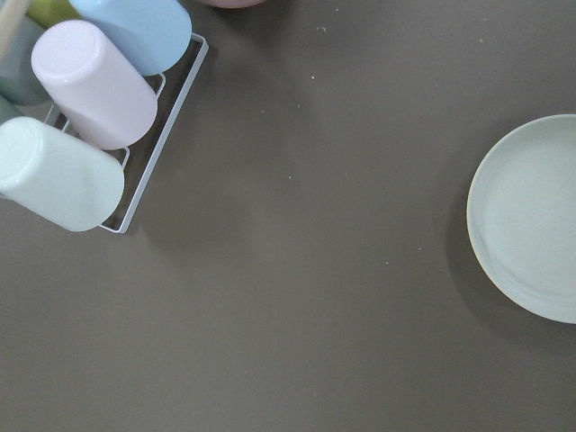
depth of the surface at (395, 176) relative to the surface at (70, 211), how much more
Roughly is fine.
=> 10 centimeters.
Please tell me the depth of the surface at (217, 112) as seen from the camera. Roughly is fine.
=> 46 centimeters.
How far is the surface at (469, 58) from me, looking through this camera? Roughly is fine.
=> 44 centimeters.
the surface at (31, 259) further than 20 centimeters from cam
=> Yes.
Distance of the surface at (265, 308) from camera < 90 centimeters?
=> Yes.
